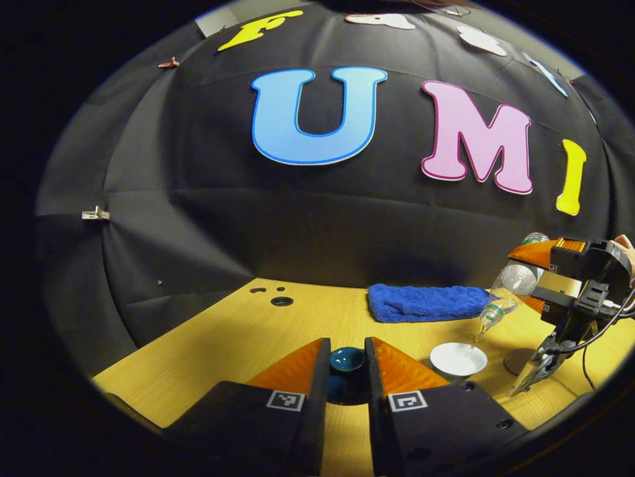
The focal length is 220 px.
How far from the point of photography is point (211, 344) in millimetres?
280

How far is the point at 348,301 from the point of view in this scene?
0.493 metres

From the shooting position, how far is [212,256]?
23.34 inches

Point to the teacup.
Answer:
[458,359]

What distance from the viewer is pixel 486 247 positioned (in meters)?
0.432

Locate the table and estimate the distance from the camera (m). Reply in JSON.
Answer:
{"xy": [237, 331], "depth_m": 0.333}

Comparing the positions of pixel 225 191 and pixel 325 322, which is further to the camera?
pixel 225 191

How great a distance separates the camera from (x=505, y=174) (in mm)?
348

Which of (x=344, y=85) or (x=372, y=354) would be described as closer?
(x=372, y=354)

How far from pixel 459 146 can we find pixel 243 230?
589 mm

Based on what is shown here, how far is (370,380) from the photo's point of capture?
80mm

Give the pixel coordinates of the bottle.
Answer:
(510,286)

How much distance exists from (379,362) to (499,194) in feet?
1.755

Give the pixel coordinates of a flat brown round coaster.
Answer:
(520, 361)

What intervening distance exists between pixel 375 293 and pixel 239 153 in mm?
513

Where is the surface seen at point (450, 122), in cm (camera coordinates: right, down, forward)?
(28.8, -30.6, 34.9)

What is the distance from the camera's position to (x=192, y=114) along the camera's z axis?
1.431 ft

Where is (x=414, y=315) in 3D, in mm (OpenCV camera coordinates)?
(193, 180, 379)

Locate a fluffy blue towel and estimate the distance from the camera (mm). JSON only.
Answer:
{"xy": [428, 302], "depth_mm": 422}

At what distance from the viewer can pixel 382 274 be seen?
0.526 meters

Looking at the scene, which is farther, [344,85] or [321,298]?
[321,298]

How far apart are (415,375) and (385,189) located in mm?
425

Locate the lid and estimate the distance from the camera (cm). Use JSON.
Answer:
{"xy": [346, 363], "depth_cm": 11.1}
